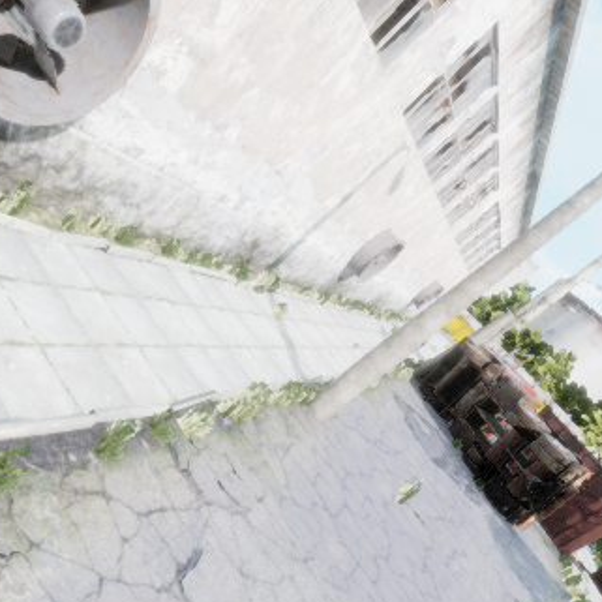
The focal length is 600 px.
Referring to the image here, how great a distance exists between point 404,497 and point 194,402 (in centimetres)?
629

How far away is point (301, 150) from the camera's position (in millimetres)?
13046

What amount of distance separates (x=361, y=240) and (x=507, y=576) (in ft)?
36.4

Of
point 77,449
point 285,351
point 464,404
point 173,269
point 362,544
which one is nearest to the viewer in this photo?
point 77,449

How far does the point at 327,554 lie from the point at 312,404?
4165mm

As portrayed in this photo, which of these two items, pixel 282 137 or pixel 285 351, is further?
pixel 285 351

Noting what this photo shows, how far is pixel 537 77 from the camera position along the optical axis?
65.3ft

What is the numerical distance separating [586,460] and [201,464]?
22.7 metres

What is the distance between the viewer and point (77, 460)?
17.2ft

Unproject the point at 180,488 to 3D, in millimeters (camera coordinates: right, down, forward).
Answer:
(-1328, 2060, 6348)

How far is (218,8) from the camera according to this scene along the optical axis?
8.08m

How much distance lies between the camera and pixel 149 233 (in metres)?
11.4

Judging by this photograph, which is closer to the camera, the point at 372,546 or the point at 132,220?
the point at 372,546

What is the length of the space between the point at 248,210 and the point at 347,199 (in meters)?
4.55

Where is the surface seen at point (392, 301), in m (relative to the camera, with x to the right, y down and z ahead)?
(4.87, 0.10, 35.94)

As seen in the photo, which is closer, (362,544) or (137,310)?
(137,310)

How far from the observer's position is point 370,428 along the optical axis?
14960 mm

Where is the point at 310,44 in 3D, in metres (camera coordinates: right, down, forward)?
(0.06, -4.17, 10.23)

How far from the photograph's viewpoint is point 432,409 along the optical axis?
82.0 ft

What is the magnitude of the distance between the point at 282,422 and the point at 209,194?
4673 mm

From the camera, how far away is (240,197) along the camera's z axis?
12.8 m

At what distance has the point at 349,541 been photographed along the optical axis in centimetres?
909

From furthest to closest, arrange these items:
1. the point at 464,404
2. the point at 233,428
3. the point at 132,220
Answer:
the point at 464,404 → the point at 132,220 → the point at 233,428
